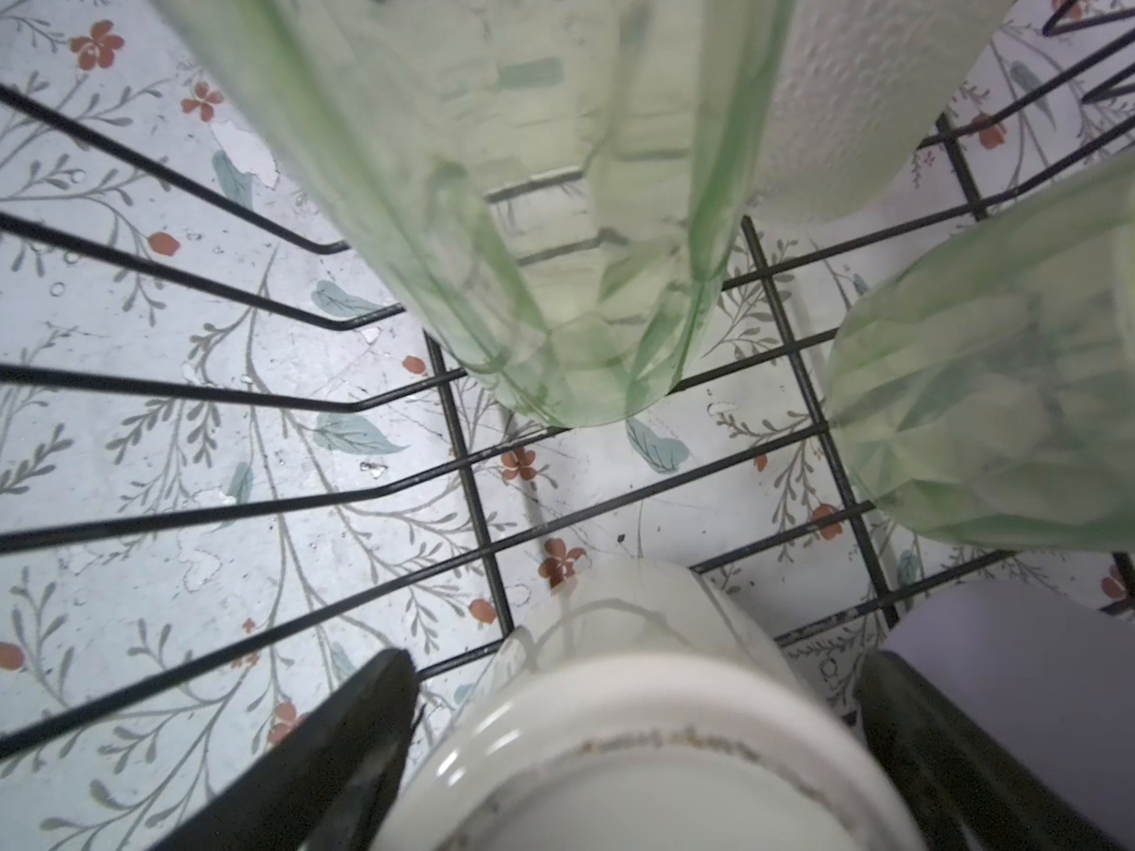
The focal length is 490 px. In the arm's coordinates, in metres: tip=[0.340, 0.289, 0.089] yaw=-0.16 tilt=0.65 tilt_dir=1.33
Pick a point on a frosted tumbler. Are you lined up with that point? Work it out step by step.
Frosted tumbler: at (1091, 379)
Where the gripper would land if it went straight down: (634, 679)
Error right in the picture ≈ 0.073 m
Error up in the picture ≈ 0.049 m
Picture right, in the arm's axes = (cos(yaw), sin(yaw)) = (cos(-0.16), sin(-0.16)) = (0.987, -0.159)
Picture up, in the arm's axes = (-sin(yaw), cos(yaw)) = (0.159, 0.987)
Move = error right · picture right + error up · picture up = 0.073 · (0.987, -0.159) + 0.049 · (0.159, 0.987) = (0.080, 0.037) m
Goal = tip + move = (0.340, 0.289) + (0.080, 0.037) = (0.420, 0.326) m
Distance to move = √(0.080² + 0.037²) = 0.088 m
Lined up (within 0.02 m)? 0.088 ≥ 0.02, so no
